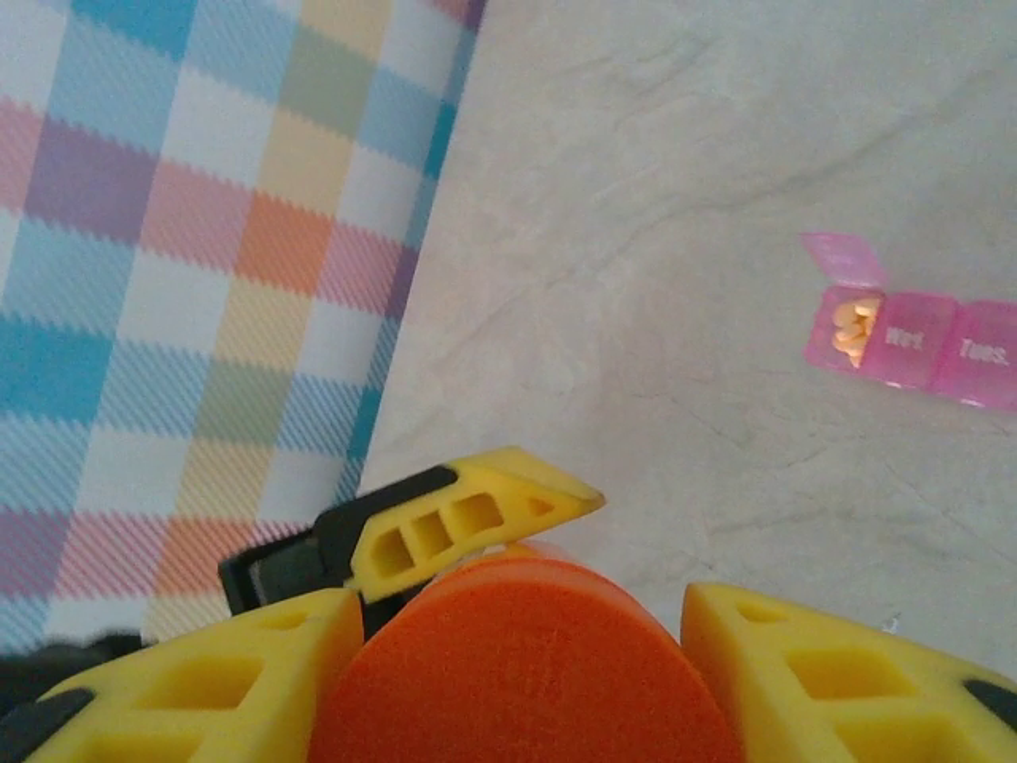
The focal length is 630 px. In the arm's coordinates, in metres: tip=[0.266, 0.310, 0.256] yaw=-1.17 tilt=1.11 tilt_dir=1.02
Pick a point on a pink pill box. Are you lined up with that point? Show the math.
Pink pill box: pixel (906, 334)
Where the gripper would land if it went straight down: (991, 613)
Offset right in the picture ≈ 0.002 m
Offset up in the picture ≈ 0.110 m
Picture right, in the arm's axes = (cos(yaw), sin(yaw)) = (cos(-1.17), sin(-1.17)) = (0.390, -0.921)
Picture up, in the arm's axes = (-sin(yaw), cos(yaw)) = (0.921, 0.390)
Move = offset right × picture right + offset up × picture up = 0.002 × (0.390, -0.921) + 0.110 × (0.921, 0.390) = (0.102, 0.041) m
New position = tip + move = (0.266, 0.310) + (0.102, 0.041) = (0.368, 0.351) m
Distance to move = √(0.102² + 0.041²) = 0.110 m
Lined up (within 0.02 m)? 0.110 ≥ 0.02, so no
